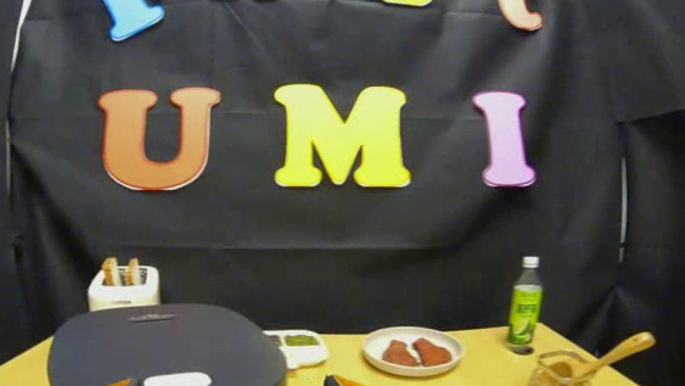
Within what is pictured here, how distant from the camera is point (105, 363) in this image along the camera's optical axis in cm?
24.1

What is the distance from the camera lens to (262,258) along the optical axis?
36.87 inches

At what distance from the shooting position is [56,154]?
79.8 cm

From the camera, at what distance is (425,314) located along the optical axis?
1.00m

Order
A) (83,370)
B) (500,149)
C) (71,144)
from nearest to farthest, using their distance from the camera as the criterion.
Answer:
(83,370)
(71,144)
(500,149)

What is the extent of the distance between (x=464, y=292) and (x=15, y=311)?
1.24 m

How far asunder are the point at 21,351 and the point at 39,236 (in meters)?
0.39

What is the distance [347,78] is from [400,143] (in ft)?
0.78

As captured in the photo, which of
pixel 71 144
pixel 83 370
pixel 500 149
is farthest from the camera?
pixel 500 149

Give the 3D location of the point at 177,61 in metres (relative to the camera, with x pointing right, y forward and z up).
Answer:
(-0.420, 0.915, 0.410)

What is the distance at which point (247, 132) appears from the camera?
37.45 inches

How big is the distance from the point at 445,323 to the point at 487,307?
132 millimetres

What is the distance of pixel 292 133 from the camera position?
973 mm

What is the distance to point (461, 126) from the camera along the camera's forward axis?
1.03m

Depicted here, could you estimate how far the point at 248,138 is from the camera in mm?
951

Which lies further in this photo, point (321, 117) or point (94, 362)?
point (321, 117)

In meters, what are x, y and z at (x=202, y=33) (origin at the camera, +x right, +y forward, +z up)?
(-0.351, 0.924, 0.501)

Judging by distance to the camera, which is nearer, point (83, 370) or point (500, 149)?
point (83, 370)

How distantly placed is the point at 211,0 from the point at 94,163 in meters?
0.61

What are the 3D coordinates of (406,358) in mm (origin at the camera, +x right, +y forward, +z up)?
(137, 667, -345)

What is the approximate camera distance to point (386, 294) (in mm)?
991

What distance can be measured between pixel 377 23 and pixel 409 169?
47.0 centimetres
